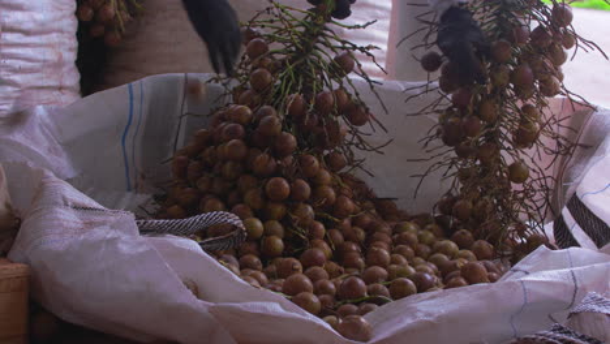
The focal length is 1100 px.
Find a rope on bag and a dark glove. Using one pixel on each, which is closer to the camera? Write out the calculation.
Rope on bag: pixel (198, 227), depth ≈ 156.6 cm
Dark glove: pixel (463, 43), depth ≈ 180.6 cm
Depths: 156.6 < 180.6
Closer: rope on bag
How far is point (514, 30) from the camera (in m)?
1.816
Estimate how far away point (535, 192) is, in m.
1.874
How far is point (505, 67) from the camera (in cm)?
182.0
